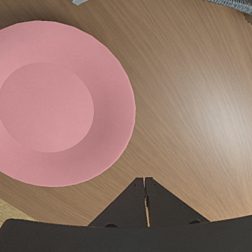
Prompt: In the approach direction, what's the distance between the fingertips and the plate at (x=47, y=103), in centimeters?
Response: 8.8cm

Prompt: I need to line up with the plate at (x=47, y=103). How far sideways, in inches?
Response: 3.7in to the left

